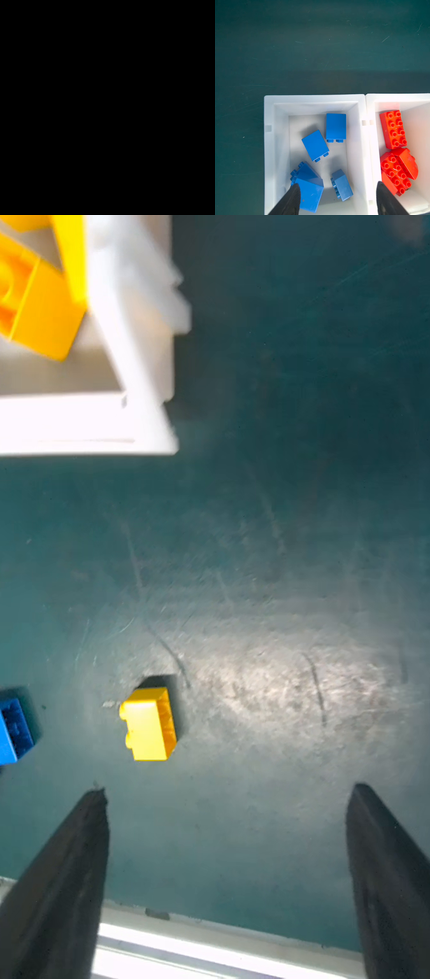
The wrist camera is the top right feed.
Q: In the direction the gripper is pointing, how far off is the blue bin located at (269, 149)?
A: That'd be 3.9 centimeters.
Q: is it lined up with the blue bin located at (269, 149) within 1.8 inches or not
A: No.
